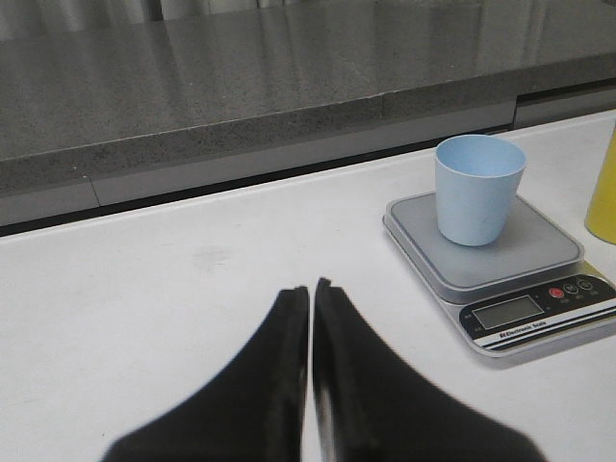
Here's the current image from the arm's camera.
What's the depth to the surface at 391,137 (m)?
~0.659 metres

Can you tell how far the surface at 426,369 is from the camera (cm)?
~37.6 centimetres

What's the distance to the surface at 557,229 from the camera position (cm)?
~45.0 centimetres

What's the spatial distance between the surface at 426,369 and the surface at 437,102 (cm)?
~38.4 centimetres

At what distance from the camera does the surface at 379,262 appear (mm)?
~484 millimetres

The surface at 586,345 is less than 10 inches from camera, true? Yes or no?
no

